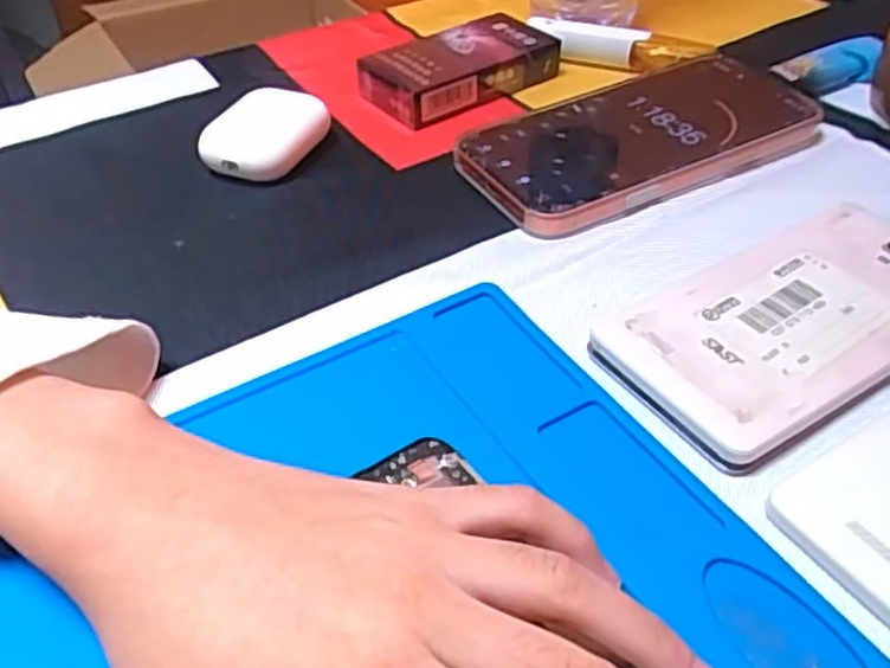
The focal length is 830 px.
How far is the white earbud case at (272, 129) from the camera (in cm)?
38.9
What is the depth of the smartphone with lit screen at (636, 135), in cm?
38.8
